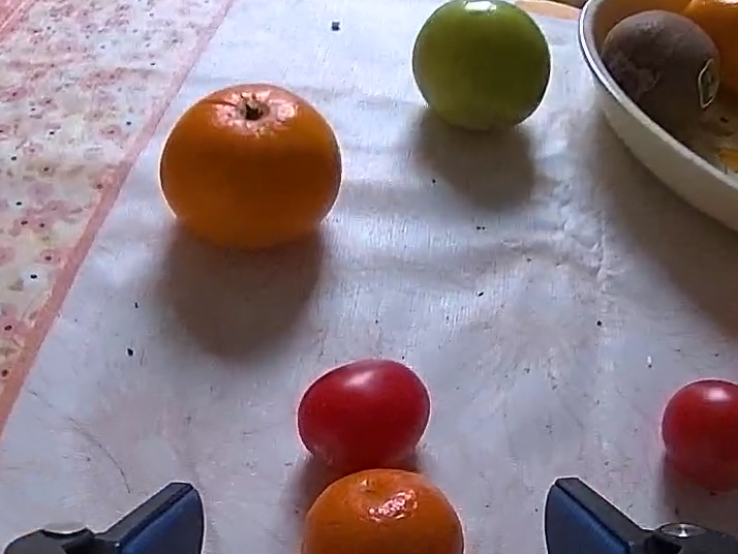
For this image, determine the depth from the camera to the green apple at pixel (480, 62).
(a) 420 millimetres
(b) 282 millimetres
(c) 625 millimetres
b
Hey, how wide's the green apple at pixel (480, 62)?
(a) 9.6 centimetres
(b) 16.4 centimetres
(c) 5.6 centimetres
c
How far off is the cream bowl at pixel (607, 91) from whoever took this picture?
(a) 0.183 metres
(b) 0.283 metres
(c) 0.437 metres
b
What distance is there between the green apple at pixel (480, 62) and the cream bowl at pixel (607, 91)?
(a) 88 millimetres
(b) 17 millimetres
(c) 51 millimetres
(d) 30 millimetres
c
